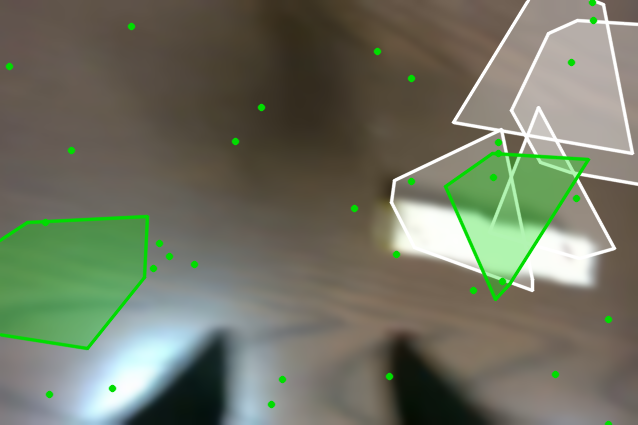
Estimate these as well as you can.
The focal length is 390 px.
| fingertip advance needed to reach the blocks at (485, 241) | 6 inches |
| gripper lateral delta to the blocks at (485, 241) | 4 inches right |
